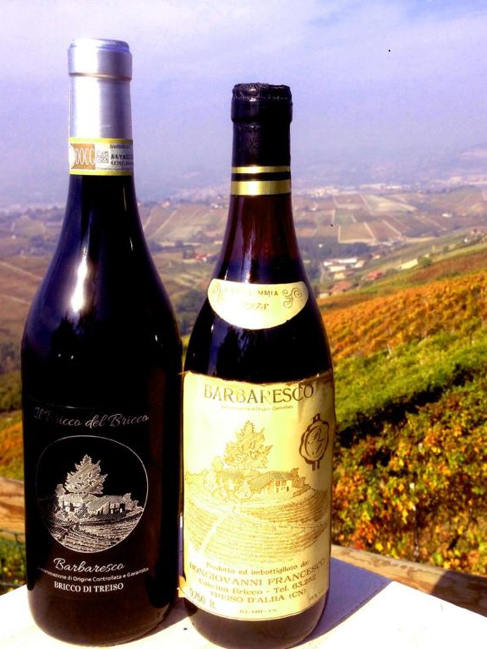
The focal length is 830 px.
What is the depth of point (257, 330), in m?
0.415
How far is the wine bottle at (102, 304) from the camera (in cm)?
42.0
